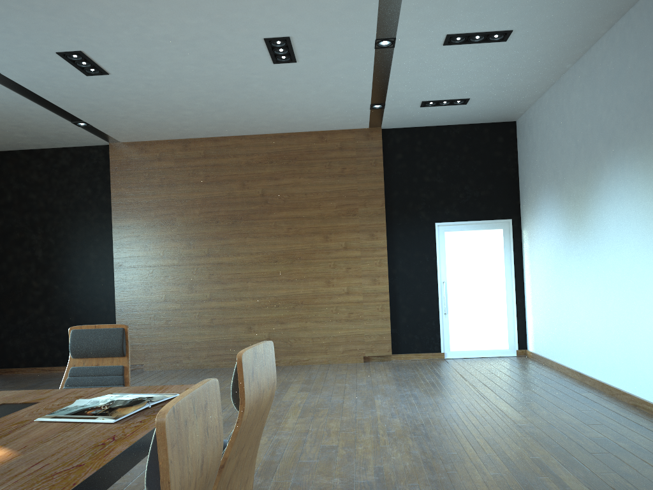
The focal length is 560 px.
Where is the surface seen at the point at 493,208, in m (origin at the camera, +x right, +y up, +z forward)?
(2.65, 0.99, 8.95)

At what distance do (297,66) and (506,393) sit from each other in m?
4.28

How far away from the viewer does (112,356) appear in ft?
11.8

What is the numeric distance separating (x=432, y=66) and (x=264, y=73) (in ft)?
6.29

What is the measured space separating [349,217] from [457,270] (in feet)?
6.32

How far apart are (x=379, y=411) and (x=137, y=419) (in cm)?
364

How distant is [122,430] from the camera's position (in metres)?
2.20

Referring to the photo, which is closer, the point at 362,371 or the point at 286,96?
the point at 286,96

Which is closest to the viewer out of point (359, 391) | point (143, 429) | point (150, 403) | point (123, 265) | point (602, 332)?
point (143, 429)

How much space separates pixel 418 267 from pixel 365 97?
2.88 metres

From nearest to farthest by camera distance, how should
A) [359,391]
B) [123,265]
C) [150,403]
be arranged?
[150,403] → [359,391] → [123,265]

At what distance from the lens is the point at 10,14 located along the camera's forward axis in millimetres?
4809

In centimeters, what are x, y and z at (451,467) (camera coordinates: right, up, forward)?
(87, -137, 393)

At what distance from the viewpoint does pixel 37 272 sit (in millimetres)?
9344

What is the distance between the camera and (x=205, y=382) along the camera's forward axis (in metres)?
1.32

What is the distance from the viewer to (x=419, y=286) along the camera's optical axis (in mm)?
8999

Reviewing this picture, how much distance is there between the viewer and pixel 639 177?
519 centimetres

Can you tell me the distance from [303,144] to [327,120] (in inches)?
29.3

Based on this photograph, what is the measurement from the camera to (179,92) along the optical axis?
694 centimetres

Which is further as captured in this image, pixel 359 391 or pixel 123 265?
pixel 123 265

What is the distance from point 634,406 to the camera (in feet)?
17.7

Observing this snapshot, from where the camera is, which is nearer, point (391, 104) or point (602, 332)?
point (602, 332)

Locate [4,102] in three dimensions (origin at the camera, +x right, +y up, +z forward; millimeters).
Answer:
(-3999, 2092, 7008)
